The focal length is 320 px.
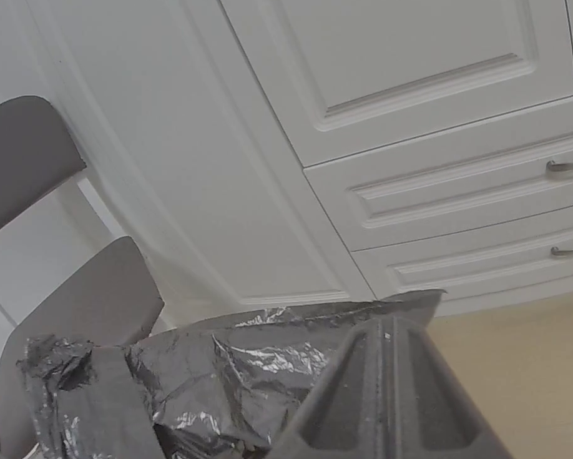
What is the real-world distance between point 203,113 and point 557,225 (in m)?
0.584

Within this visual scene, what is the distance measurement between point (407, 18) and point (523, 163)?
25.0 centimetres

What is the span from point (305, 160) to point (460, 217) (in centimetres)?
25.3

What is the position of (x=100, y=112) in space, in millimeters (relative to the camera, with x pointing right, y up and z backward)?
(-356, 196, -562)

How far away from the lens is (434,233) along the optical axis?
0.484 metres

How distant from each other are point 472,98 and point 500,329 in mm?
482

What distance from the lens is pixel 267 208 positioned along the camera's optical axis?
0.569 m

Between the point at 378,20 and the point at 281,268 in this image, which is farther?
the point at 281,268

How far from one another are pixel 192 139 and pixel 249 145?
10.5 centimetres

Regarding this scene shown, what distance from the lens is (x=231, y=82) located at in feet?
1.398

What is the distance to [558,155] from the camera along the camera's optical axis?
32.0cm

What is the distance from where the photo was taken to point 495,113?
1.055 ft

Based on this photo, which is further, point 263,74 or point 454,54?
point 263,74

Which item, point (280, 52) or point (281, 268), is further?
point (281, 268)

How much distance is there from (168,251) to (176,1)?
21.91 inches

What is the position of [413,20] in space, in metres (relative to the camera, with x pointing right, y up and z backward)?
(0.132, 0.230, -0.288)

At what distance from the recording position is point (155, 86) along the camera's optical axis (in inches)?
18.80

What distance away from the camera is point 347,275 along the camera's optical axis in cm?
62.6

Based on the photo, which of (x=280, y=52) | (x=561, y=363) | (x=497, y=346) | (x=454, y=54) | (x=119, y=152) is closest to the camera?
(x=454, y=54)

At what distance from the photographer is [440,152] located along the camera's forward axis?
38.3cm

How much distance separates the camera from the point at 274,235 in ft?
2.005

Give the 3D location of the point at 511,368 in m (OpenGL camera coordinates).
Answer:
(0.390, -0.281, -0.494)

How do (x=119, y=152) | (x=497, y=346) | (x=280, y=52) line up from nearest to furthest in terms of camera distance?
(x=280, y=52), (x=497, y=346), (x=119, y=152)
